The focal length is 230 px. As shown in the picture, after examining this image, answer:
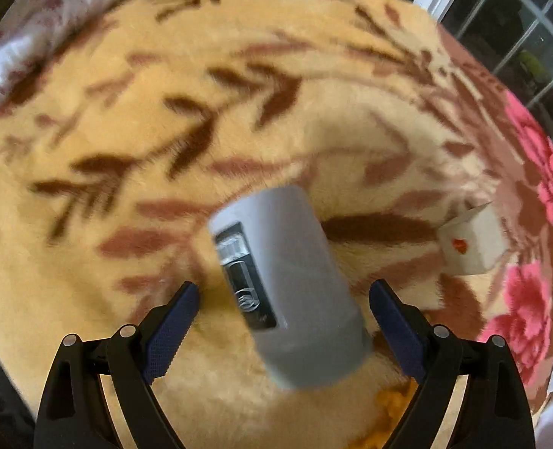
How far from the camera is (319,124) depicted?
137mm

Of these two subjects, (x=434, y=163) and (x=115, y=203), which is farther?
(x=434, y=163)

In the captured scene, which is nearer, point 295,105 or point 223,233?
point 223,233

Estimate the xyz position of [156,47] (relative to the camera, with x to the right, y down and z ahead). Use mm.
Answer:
(-111, -159, 145)

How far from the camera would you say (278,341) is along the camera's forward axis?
7.5cm

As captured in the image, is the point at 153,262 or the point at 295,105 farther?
the point at 295,105

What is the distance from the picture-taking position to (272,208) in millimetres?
83

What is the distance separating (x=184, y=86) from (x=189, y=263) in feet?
0.394

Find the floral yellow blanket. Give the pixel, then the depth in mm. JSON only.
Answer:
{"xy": [94, 241], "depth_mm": 108}

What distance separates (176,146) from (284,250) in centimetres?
9.7

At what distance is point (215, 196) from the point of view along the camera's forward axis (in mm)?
125

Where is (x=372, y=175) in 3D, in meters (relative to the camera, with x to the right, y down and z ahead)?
(0.059, -0.030, 0.133)

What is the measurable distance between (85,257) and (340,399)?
0.169 meters

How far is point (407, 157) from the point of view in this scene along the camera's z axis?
13.9cm

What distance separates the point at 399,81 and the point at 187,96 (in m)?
0.180

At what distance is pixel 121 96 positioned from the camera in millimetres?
132

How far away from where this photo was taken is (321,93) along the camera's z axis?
14.5 centimetres

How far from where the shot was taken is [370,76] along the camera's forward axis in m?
0.159
